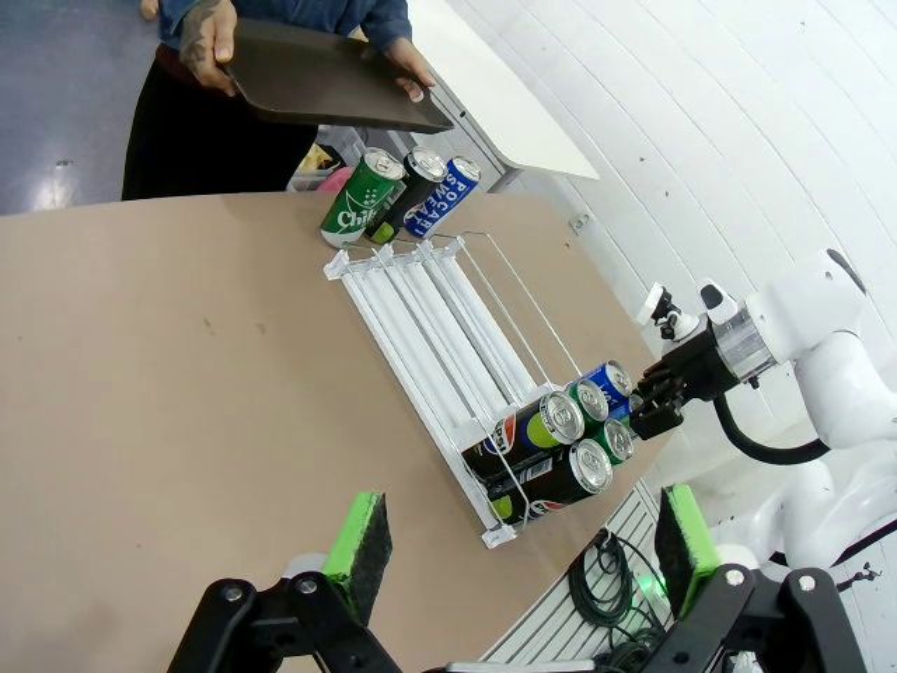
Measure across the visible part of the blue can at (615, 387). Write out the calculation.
Real size: about 5.2 cm
Edges: (597, 367), (625, 398)
Size in pixels = sqrt((625 - 597)^2 + (398 - 367)^2) = 42 px
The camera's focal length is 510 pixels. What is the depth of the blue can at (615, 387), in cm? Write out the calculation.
Depth = focal length * real size / size in pixels = 510 * 5.2 / 42 = 63.1 cm
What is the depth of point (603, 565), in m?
0.83
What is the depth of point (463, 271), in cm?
76.4
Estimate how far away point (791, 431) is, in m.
1.63
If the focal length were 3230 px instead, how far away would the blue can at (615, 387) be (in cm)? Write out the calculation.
Depth = focal length * real size / size in pixels = 3230 * 5.2 / 42 = 399.9 cm
